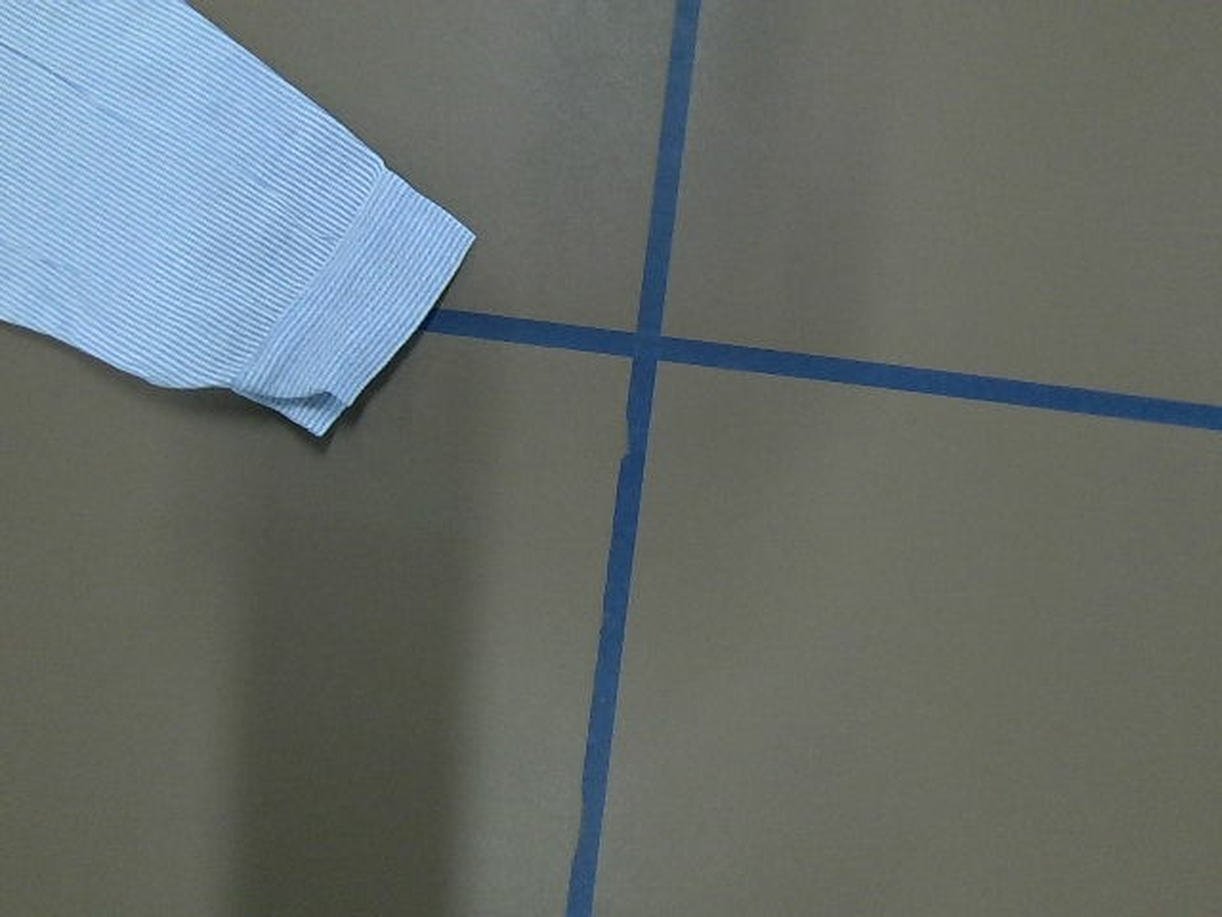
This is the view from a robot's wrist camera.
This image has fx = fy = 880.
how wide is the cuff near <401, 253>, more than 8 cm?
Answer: No.
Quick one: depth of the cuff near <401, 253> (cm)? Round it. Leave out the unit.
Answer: 35
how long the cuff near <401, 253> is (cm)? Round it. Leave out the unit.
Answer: 10
